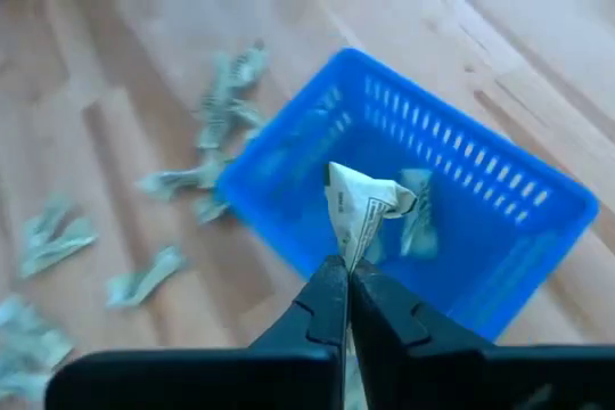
Using the camera on my hand, how far up or down is the blue basket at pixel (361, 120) from where I point? [millimeters] Digits only. Use signs: + is up.
=> +23
Camera view: the blue basket left or right of the gripper?
=> right
